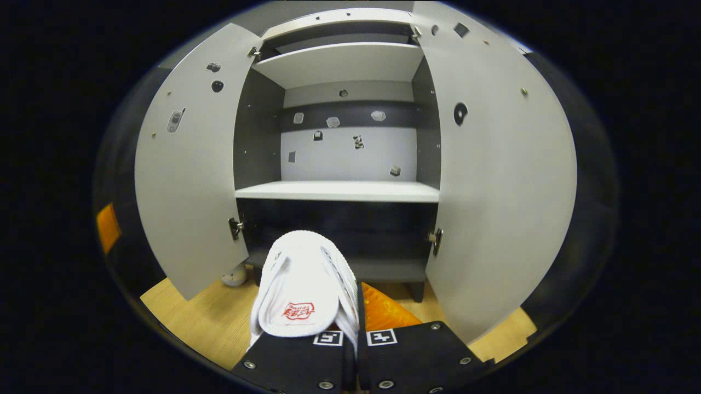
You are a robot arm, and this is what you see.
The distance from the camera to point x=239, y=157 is 375 millimetres.
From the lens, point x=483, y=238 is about 173 millimetres away.
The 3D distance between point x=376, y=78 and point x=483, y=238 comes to 685 millimetres.
